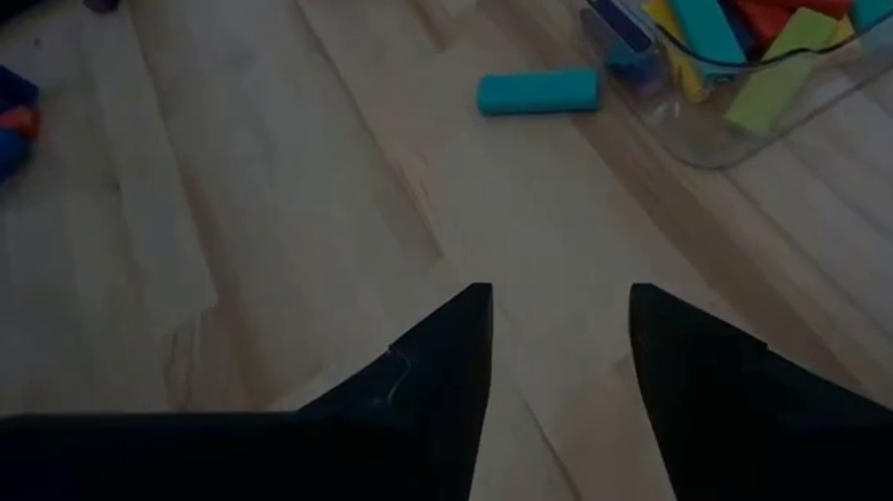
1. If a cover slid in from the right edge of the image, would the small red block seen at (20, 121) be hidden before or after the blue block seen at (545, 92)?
After.
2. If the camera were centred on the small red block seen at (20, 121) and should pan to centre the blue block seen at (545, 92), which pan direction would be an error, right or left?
Left.
